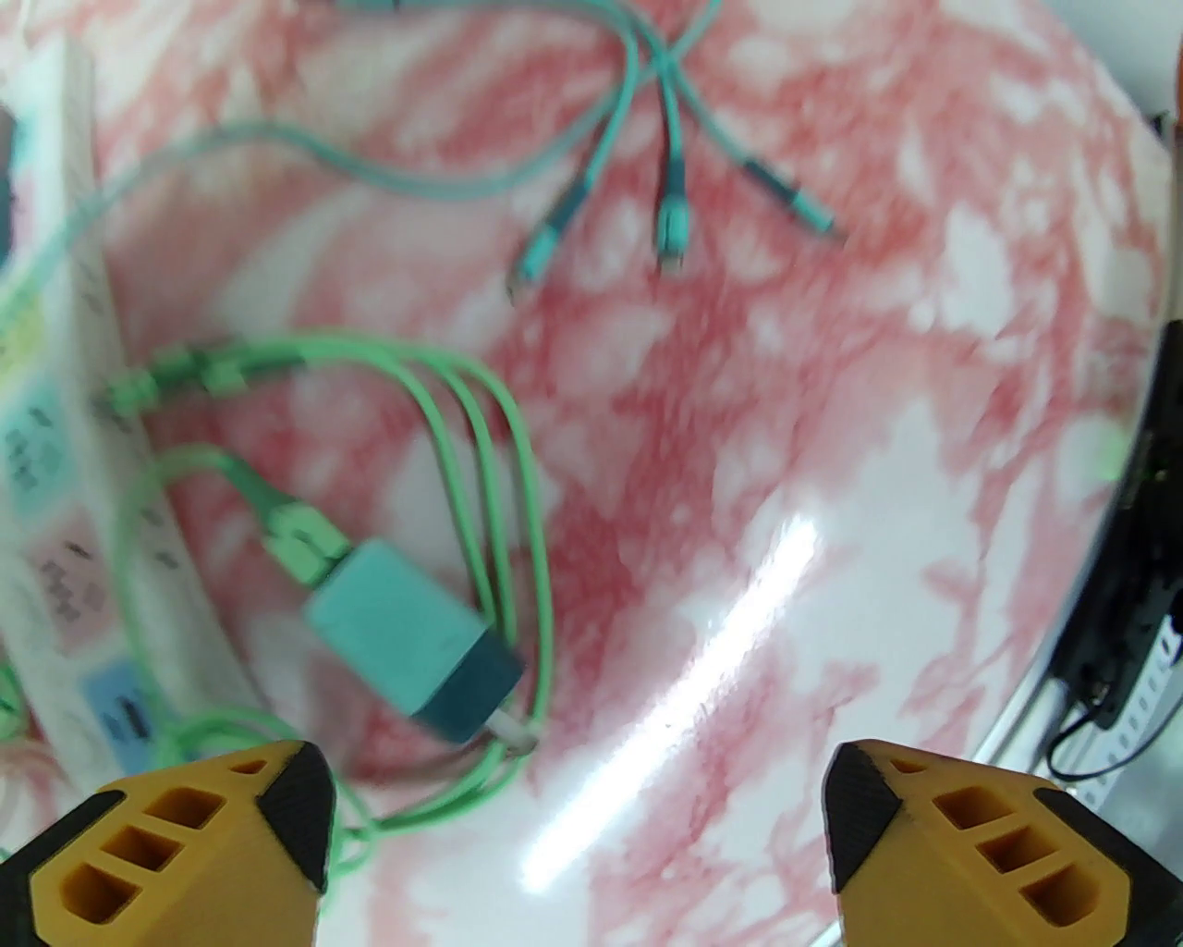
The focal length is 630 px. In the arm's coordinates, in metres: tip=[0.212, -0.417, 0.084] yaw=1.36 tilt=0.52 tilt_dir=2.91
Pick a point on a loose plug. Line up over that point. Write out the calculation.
Loose plug: at (417, 638)
Where the gripper would land: (536, 657)
Error right in the picture: about -0.027 m
Error up in the picture: about 0.011 m
Picture right, in the arm's axes = (cos(yaw), sin(yaw)) = (cos(1.36), sin(1.36)) = (0.209, 0.978)
Picture up, in the arm's axes = (-sin(yaw), cos(yaw)) = (-0.978, 0.209)
Move = error right * picture right + error up * picture up = -0.027 * (0.209, 0.978) + 0.011 * (-0.978, 0.209) = (-0.016, -0.024) m
Goal = tip + move = (0.212, -0.417) + (-0.016, -0.024) = (0.196, -0.441) m
Length of the move = sqrt((-0.016)^2 + (-0.024)^2) = 0.029 m
Already lined up (within 0.02 m)? 0.029 >= 0.02, so no
